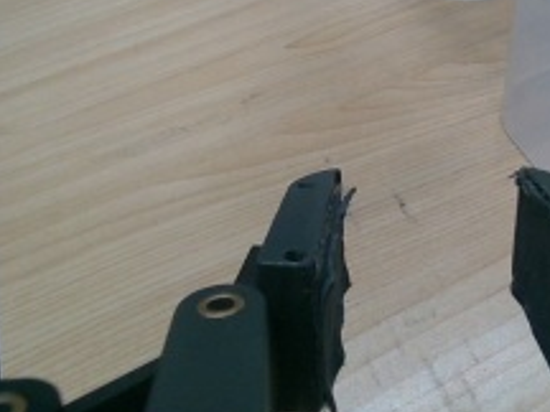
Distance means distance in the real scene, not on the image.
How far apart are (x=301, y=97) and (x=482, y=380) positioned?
0.157 m

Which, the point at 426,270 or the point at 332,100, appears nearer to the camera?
the point at 426,270

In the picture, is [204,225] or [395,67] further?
[395,67]

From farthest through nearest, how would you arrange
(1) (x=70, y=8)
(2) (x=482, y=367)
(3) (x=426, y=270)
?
1. (1) (x=70, y=8)
2. (3) (x=426, y=270)
3. (2) (x=482, y=367)

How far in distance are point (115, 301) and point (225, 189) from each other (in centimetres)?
6.4

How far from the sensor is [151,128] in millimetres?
286

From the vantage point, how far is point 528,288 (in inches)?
3.76

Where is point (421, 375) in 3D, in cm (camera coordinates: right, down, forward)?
(5.2, 6.1, 19.3)

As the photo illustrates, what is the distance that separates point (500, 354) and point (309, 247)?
0.465 ft

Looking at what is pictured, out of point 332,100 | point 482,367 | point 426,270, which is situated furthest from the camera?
point 332,100

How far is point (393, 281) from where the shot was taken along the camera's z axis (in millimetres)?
214

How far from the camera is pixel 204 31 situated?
319mm

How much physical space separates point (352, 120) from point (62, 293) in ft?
0.478

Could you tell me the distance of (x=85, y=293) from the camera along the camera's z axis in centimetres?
24.3

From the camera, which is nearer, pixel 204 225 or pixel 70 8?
pixel 204 225

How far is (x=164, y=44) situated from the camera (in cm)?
31.9

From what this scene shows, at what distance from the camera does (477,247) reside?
0.696ft

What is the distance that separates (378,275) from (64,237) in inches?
5.48

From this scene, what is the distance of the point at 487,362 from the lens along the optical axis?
0.189 m

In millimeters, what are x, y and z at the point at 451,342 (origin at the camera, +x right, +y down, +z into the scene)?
(65, 50, 196)

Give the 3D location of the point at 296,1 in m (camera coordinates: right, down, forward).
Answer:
(0.013, -0.119, 0.317)

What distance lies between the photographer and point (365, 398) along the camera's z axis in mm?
194

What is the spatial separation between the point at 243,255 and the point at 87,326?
6.6 cm
